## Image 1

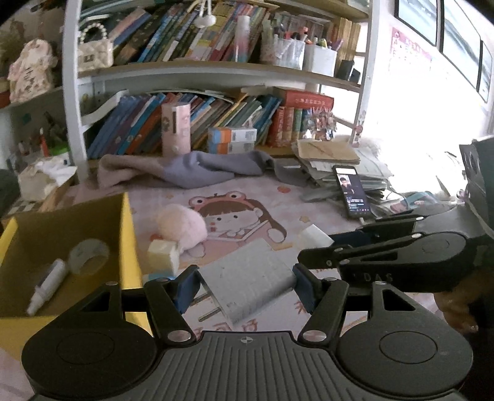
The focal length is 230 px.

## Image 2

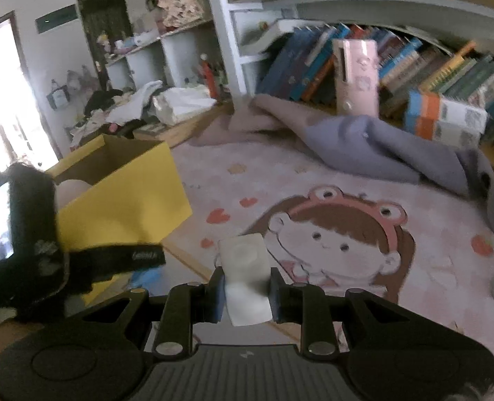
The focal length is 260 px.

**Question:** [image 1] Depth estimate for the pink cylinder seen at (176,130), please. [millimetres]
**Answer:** 583 millimetres

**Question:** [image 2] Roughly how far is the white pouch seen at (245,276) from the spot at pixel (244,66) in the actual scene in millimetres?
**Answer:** 612 millimetres

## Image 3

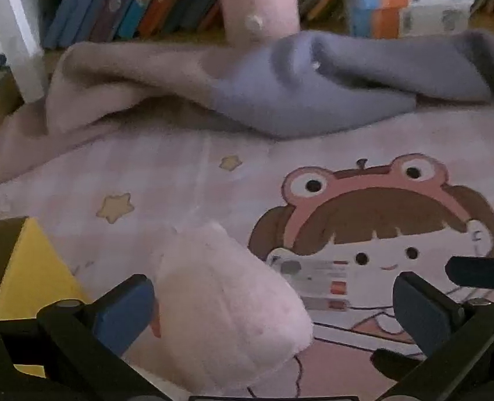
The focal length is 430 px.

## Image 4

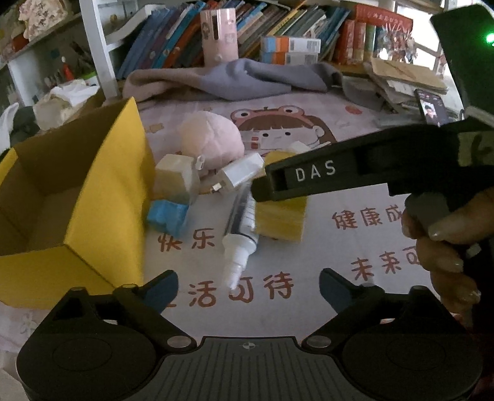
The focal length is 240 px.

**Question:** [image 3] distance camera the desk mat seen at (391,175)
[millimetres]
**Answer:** 353 millimetres

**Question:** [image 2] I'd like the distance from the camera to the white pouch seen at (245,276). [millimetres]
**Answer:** 131 millimetres

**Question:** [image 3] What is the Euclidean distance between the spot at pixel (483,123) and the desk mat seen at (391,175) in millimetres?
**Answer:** 132 millimetres

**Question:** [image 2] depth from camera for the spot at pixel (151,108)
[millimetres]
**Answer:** 779 millimetres

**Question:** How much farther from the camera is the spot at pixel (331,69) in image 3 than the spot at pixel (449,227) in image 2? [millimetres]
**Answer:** 139 millimetres

